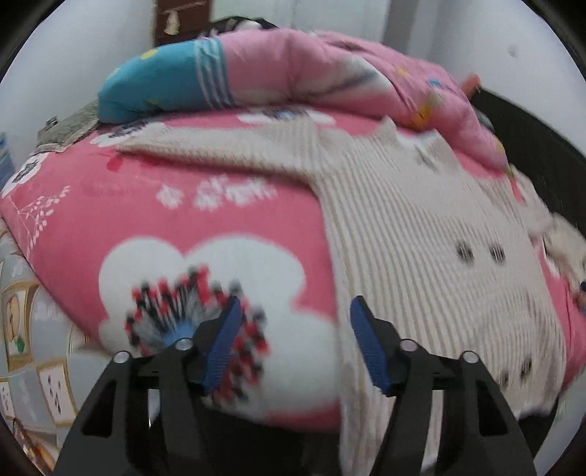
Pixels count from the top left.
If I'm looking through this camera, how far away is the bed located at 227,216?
227 mm

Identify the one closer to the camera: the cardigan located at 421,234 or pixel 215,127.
the cardigan located at 421,234

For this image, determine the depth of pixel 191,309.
158 mm

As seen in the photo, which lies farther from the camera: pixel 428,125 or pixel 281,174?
pixel 428,125

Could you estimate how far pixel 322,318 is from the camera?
169 mm

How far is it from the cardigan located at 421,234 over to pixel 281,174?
190 mm

